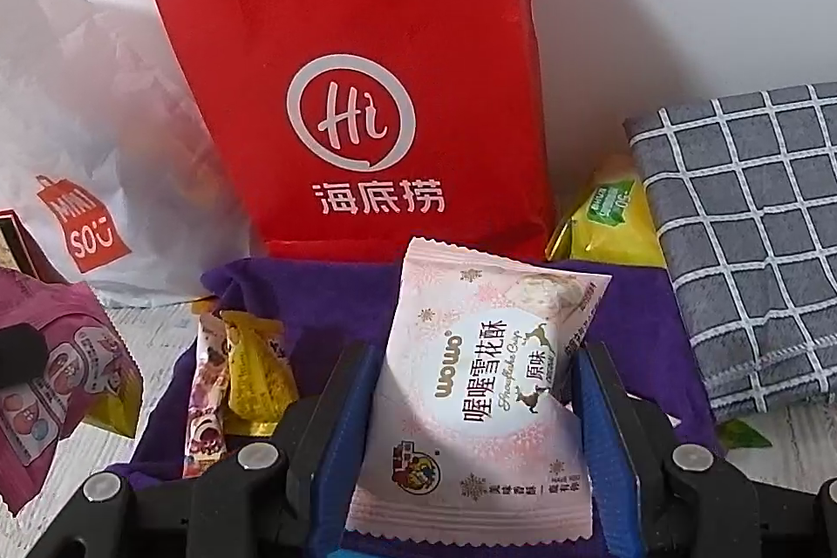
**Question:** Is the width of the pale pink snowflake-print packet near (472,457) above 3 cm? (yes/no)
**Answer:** yes

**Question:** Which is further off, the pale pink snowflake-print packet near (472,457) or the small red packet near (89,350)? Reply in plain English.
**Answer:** The small red packet is further.

